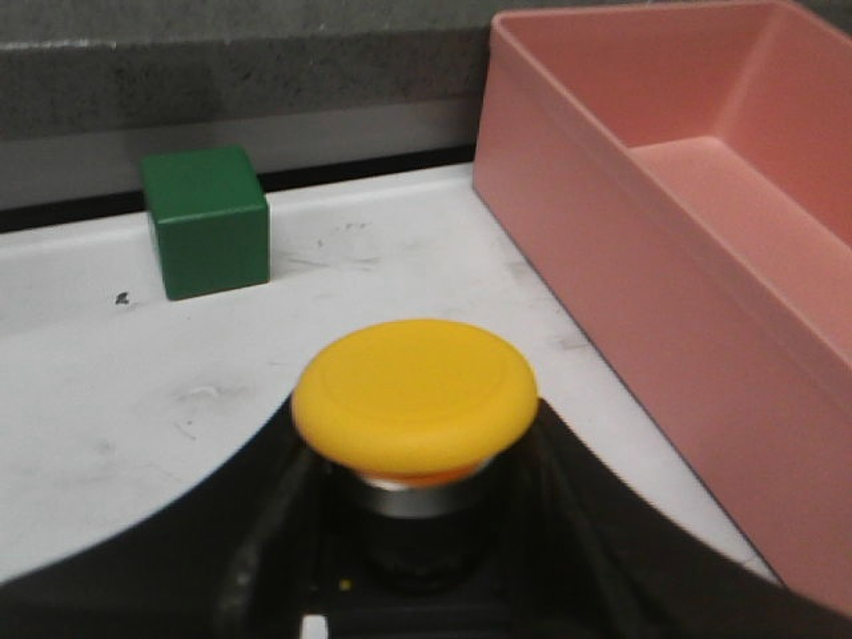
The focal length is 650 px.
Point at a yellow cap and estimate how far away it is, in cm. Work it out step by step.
Position in the image: (406, 398)
Edges: (293, 404), (535, 391)
Apparent span = sqrt((535 - 293)^2 + (404 - 391)^2) = 242 px
True span ≈ 3.6 cm
Distance = focal length * true span / apparent span = 650 * 3.6 / 242 = 9.7 cm
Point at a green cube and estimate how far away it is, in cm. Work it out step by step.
Position in the image: (208, 207)
Edges: (197, 150), (224, 289)
Apparent span = sqrt((224 - 197)^2 + (289 - 150)^2) = 142 px
True span ≈ 6.6 cm
Distance = focal length * true span / apparent span = 650 * 6.6 / 142 = 30.2 cm
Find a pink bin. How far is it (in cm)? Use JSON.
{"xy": [663, 100], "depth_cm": 44.3}
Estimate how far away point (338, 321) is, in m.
0.318
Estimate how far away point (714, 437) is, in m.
0.265
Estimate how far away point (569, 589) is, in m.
0.077
